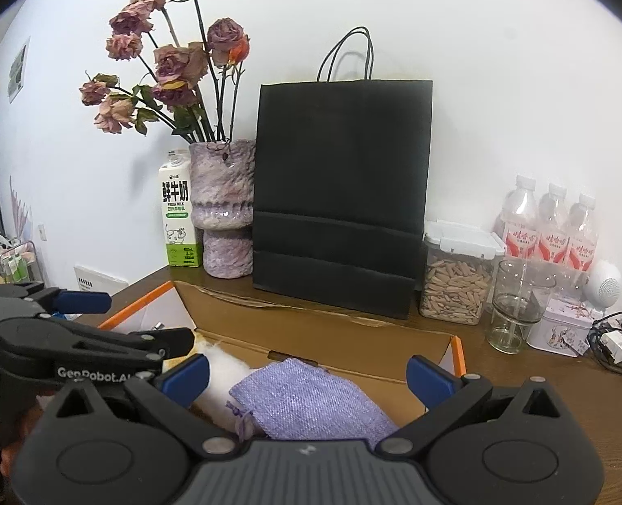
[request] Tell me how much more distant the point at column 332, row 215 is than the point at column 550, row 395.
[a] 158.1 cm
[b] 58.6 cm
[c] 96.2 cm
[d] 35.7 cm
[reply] d
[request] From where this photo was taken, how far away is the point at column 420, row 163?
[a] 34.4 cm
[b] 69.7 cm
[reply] a
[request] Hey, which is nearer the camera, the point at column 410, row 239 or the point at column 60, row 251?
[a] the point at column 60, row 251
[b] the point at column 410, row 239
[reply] b
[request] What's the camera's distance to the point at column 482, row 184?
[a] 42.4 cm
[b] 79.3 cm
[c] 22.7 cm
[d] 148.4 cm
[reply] a
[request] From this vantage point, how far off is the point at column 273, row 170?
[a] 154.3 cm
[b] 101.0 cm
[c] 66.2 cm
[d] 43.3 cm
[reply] d
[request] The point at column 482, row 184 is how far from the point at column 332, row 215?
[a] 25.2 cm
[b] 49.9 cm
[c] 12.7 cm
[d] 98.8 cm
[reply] a
